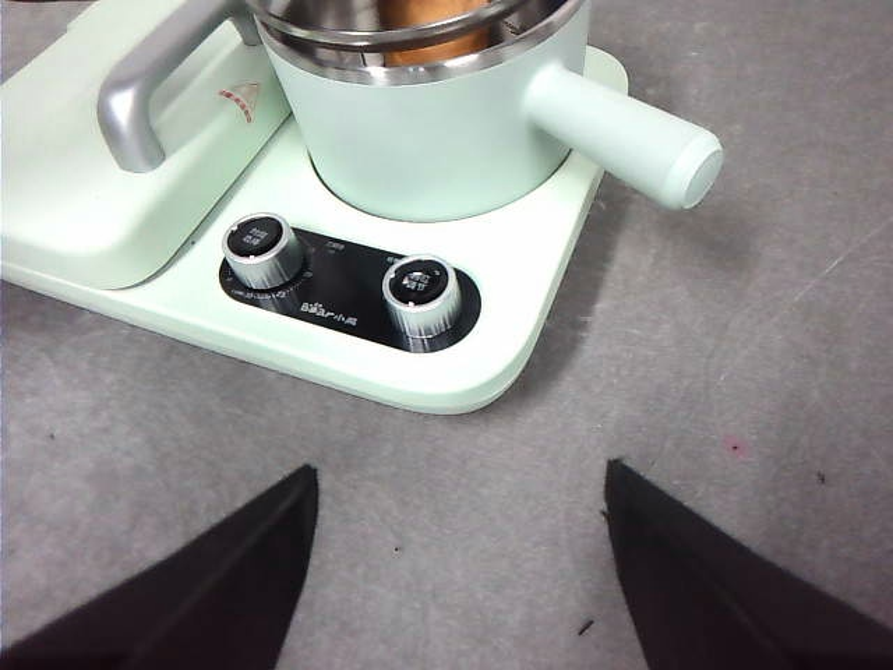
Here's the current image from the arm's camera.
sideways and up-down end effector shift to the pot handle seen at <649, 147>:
2.9 in to the right, then 2.0 in up.
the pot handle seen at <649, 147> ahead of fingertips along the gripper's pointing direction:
5.8 in.
